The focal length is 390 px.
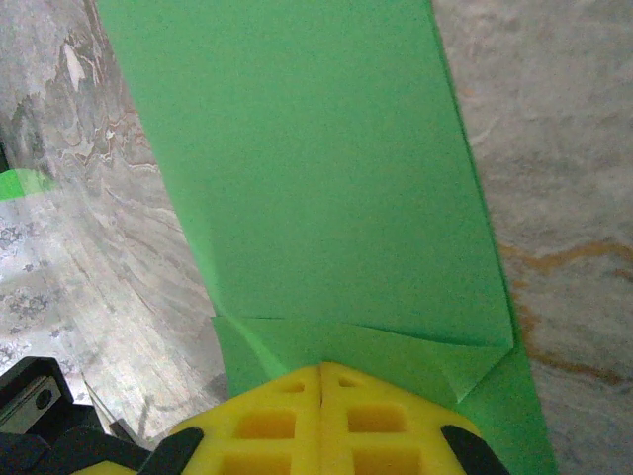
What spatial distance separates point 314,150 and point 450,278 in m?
0.034

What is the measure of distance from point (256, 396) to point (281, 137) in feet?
0.170

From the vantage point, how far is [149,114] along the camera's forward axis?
0.122 meters

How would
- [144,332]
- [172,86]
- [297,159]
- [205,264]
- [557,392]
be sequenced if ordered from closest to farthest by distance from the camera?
[557,392], [297,159], [172,86], [205,264], [144,332]

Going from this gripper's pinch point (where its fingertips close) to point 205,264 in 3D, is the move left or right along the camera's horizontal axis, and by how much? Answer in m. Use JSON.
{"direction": "left", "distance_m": 0.038}

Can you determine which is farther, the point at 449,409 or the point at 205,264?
the point at 205,264

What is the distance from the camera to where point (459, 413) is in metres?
0.067

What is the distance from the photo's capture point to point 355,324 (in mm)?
81

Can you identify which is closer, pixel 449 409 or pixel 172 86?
pixel 449 409

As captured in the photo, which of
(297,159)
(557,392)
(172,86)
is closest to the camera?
(557,392)

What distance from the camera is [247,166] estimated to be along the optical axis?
9.2 cm

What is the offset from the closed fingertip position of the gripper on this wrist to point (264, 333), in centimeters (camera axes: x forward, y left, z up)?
(1.8, 1.6, 0.8)

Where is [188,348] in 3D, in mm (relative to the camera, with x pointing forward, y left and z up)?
(171, 57, -49)

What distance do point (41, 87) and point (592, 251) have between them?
27.6cm

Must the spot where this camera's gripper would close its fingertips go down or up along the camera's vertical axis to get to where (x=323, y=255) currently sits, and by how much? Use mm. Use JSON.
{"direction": "up", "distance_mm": 32}

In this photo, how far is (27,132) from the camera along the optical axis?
0.989 feet

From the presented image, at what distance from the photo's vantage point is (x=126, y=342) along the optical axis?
0.896 feet

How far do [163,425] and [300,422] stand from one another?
247 millimetres

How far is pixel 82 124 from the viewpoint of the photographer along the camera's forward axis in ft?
0.598

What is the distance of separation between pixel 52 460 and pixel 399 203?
10.7 cm

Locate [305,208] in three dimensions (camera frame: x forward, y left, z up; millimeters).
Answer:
(81, 3, 6)

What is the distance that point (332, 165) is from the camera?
7.1 centimetres

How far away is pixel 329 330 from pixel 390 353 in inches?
0.67

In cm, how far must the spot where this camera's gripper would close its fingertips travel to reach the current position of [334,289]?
2.7

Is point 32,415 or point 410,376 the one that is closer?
point 410,376

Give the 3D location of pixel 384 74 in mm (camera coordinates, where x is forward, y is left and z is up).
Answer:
(57, -10, 24)

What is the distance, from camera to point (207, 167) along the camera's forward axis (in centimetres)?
10.6
